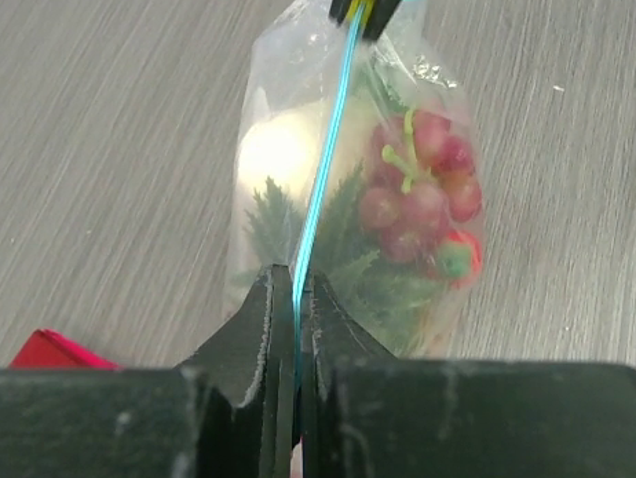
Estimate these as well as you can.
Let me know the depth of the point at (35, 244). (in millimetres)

459 mm.

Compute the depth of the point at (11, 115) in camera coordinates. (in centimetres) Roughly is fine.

52 cm.

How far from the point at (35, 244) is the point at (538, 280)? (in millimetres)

406 mm.

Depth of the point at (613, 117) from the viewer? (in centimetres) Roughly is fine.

41 cm.

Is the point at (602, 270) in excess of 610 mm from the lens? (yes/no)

No.

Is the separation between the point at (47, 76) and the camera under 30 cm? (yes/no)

No.

